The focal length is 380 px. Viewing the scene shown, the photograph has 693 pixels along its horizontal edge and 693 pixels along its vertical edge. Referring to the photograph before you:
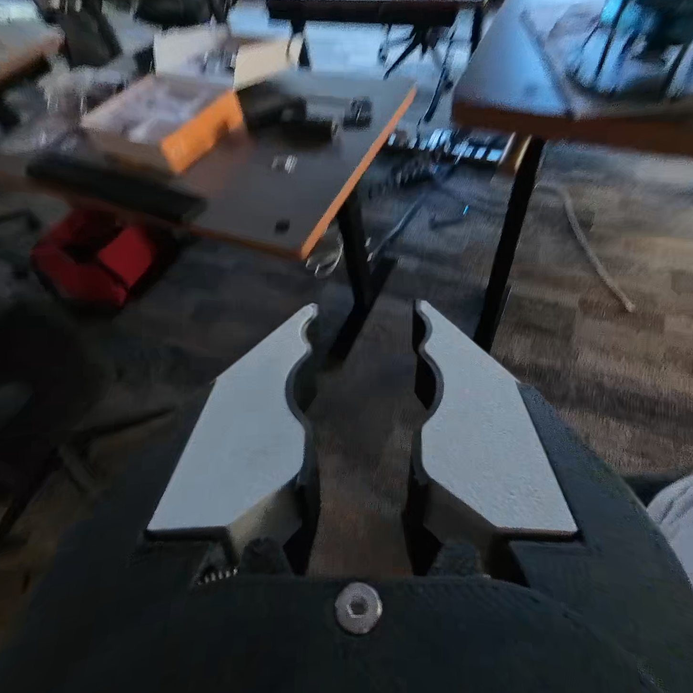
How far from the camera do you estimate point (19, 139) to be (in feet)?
4.18

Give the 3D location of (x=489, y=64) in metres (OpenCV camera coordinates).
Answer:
(0.177, -0.348, 0.456)

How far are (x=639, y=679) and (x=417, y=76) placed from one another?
3.10m

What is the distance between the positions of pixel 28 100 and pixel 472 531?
325.9 cm

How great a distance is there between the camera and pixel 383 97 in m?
1.12

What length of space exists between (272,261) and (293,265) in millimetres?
106

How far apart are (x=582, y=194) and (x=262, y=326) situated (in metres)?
1.62

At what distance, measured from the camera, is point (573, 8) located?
1.598 feet

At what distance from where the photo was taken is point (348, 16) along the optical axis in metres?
1.73

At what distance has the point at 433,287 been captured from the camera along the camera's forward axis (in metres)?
1.61

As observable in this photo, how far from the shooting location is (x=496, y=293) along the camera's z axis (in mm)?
1128

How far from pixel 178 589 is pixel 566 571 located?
0.06 metres

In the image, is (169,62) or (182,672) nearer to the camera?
(182,672)

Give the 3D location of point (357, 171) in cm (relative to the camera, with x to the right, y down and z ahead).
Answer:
(3.2, -44.9, 97.3)

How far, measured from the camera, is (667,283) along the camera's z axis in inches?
56.59

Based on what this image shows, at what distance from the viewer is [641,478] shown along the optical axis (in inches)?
17.06

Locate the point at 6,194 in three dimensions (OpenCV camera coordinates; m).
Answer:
(-2.025, -0.921, 2.427)

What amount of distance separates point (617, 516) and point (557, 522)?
0.01 m

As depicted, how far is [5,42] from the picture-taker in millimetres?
1609

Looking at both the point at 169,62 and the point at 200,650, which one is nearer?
the point at 200,650
